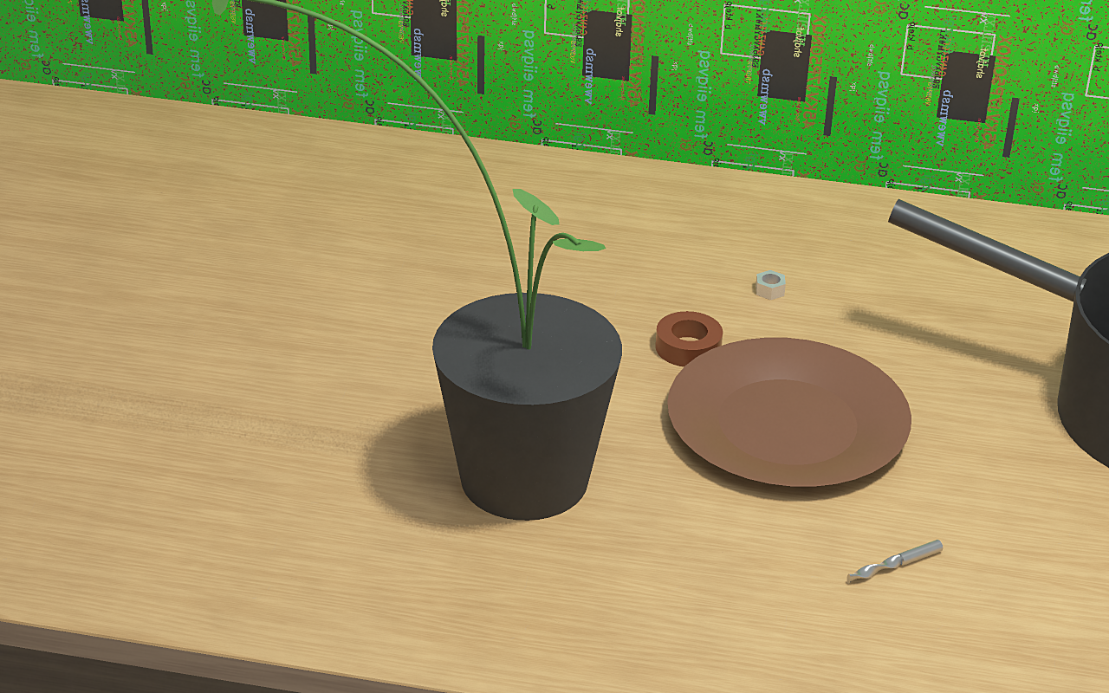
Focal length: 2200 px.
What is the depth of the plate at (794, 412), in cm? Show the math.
Physical size ≈ 20.4 cm
Edges: (668, 398), (910, 425)
Size in the image = sqrt((910 - 668)^2 + (425 - 398)^2) = 244 px
Depth = focal length * physical size / size in the image = 2200 * 20.4 / 244 = 183.9 cm
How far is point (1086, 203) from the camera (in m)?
2.258
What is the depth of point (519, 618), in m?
1.662
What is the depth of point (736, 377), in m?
1.902
